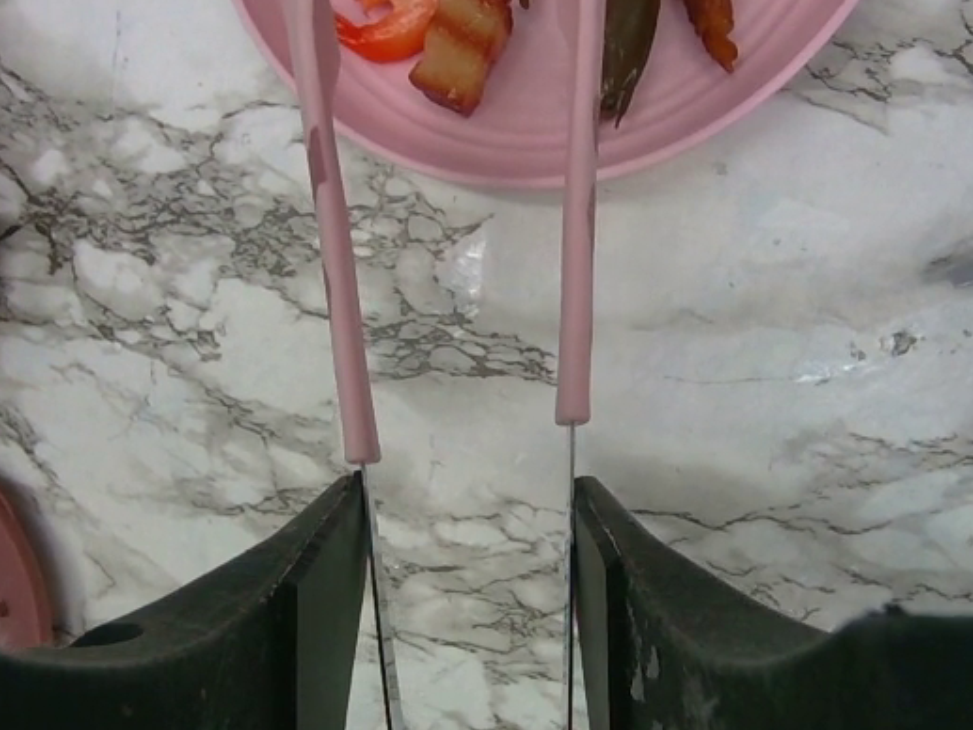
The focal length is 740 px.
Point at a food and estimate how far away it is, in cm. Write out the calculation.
Position in the image: (471, 23)
Opposite edges: (430, 26), (497, 56)
Size in pixels = sqrt((497 - 430)^2 + (56 - 26)^2) = 73 px
Physical size ≈ 2.1 cm
Distance from the camera = focal length * physical size / size in pixels = 740 * 2.1 / 73 = 21.3 cm
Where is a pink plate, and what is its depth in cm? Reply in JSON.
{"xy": [793, 0], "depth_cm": 20.2}
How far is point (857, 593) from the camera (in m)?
0.23
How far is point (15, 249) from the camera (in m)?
0.28
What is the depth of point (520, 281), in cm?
23.9
